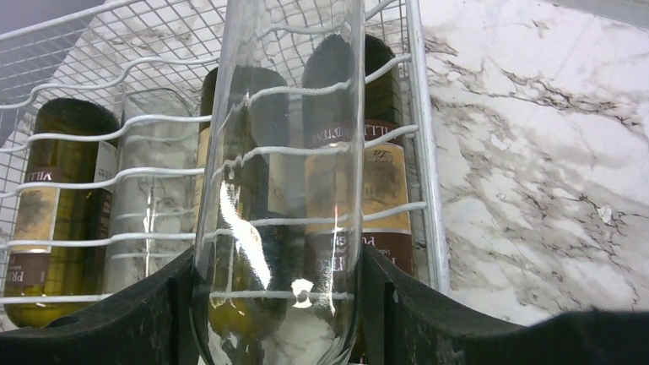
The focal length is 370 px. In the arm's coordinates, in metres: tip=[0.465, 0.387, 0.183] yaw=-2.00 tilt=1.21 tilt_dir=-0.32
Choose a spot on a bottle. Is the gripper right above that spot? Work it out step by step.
Bottle: at (62, 215)
Going straight down, the gripper lands at: (286, 251)
Error right in the picture: about -0.232 m
Error up in the picture: about 0.063 m
Picture right, in the arm's axes = (cos(yaw), sin(yaw)) = (cos(-2.00), sin(-2.00)) = (-0.416, -0.909)
Picture up, in the arm's axes = (-sin(yaw), cos(yaw)) = (0.909, -0.416)
Move = error right * picture right + error up * picture up = -0.232 * (-0.416, -0.909) + 0.063 * (0.909, -0.416) = (0.154, 0.185) m
Target = tip + move = (0.465, 0.387) + (0.154, 0.185) = (0.619, 0.572) m
Distance to move = sqrt(0.154^2 + 0.185^2) = 0.241 m
Lined up (within 0.02 m)? 0.241 >= 0.02, so no
